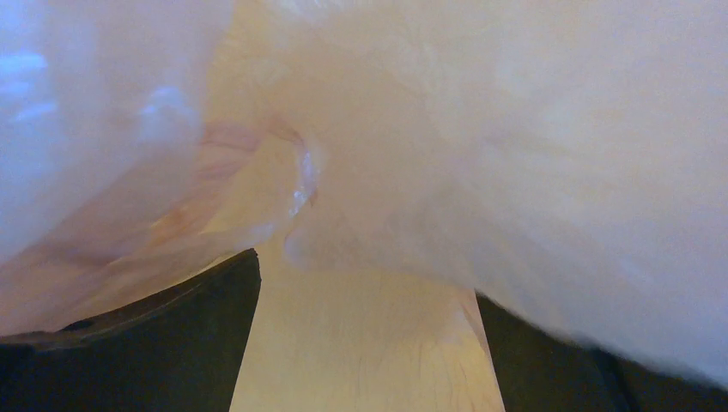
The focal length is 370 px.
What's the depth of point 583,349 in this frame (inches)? 2.9
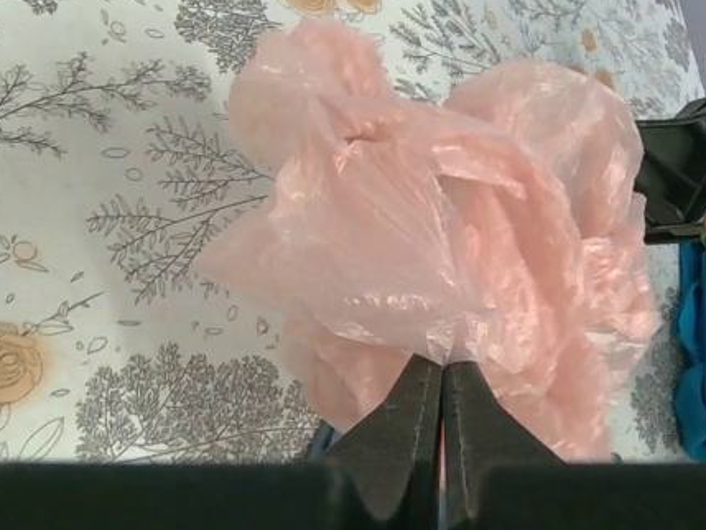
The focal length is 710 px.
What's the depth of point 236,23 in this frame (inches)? 14.4
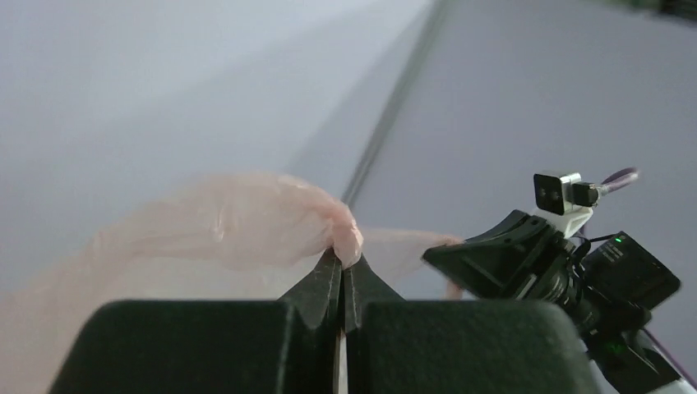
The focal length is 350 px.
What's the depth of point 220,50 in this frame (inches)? 23.3
